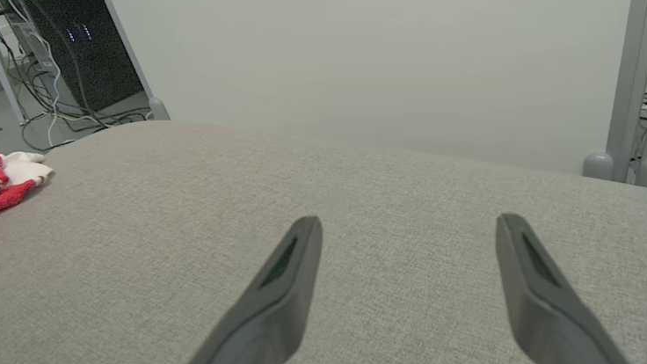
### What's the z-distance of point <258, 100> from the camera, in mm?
899 millimetres

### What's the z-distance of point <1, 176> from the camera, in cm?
46.7 centimetres

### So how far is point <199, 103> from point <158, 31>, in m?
0.161 metres

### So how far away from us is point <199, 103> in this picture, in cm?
102.2 centimetres

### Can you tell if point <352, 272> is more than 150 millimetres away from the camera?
yes

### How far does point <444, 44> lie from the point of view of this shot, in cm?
60.5 centimetres

